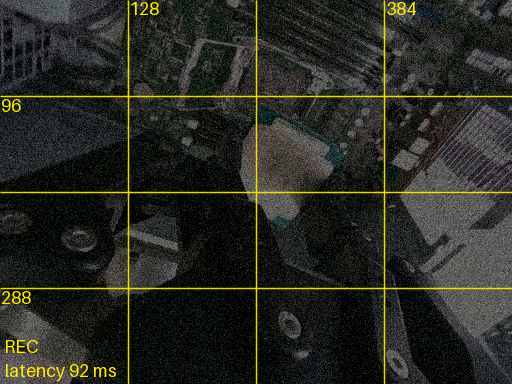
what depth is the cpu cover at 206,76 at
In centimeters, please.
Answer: 30.1
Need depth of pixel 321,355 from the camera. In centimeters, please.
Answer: 6.7
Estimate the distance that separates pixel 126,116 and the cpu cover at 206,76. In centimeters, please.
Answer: 9.3
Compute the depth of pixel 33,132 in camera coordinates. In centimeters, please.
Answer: 26.2
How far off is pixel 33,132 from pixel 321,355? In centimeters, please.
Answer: 29.1
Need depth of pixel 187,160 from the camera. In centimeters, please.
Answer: 11.3
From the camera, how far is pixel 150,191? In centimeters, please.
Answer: 10.0
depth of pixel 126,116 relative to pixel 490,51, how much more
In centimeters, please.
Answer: 7.4
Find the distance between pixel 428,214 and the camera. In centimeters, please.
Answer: 28.6
